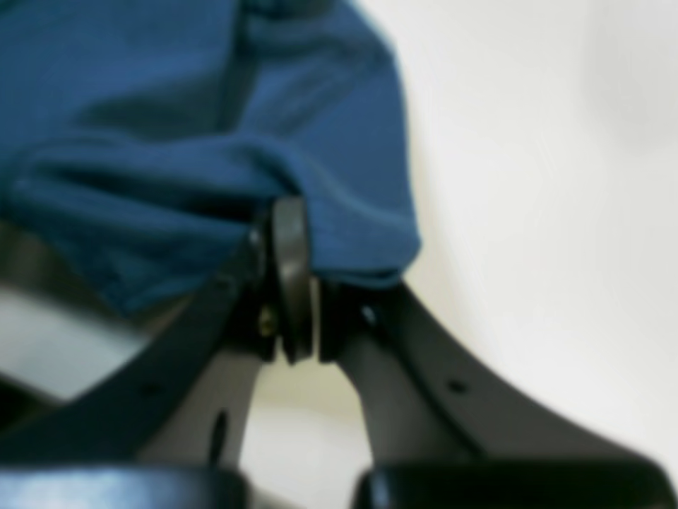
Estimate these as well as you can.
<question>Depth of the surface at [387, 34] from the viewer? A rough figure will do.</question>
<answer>The camera is 0.23 metres from the surface at [387, 34].</answer>
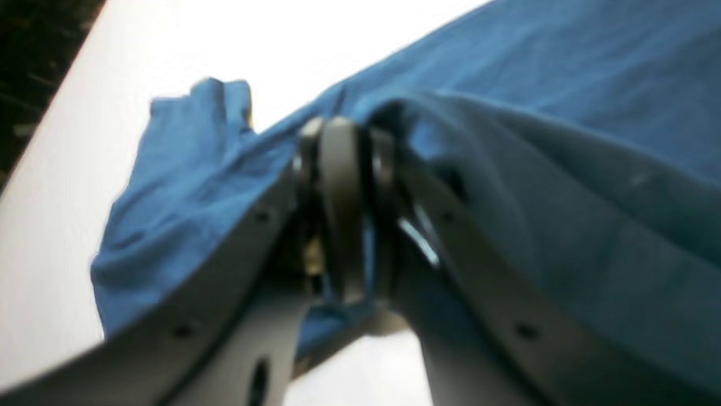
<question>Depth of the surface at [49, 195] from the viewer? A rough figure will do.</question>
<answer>The camera is 0.54 metres from the surface at [49, 195].</answer>
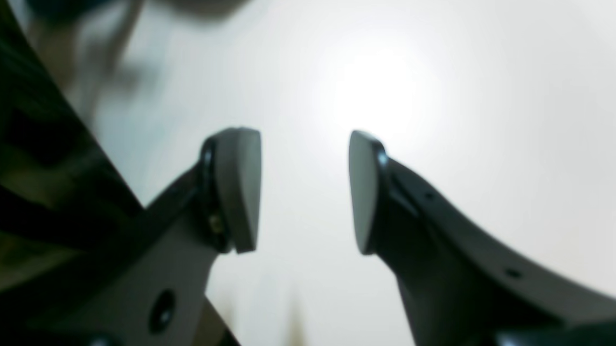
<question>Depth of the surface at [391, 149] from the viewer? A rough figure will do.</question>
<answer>The camera is 0.23 metres from the surface at [391, 149].</answer>
